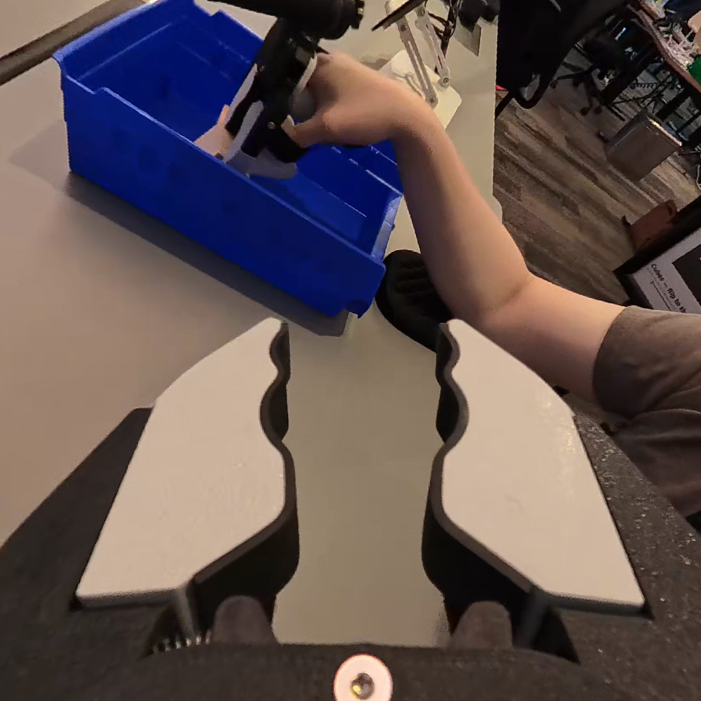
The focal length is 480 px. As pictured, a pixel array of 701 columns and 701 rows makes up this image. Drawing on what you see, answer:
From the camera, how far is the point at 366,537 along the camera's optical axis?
380mm

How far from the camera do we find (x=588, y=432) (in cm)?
8.8

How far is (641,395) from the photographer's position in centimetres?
43.6

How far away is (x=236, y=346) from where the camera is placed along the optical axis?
0.113 m

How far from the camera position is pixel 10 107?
42.7 centimetres

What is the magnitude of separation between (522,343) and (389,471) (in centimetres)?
21.0

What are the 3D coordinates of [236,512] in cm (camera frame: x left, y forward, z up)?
(1.7, 7.3, -2.5)

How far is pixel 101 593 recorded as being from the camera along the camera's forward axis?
6.2cm

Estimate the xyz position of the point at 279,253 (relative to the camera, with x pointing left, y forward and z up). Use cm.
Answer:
(6.0, 42.8, 8.6)

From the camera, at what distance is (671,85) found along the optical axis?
14.504ft

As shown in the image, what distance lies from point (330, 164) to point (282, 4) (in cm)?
22.2

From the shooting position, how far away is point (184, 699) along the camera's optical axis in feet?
0.159

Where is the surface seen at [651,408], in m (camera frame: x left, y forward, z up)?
(-0.285, 0.433, -0.055)

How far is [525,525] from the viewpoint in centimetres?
7.0
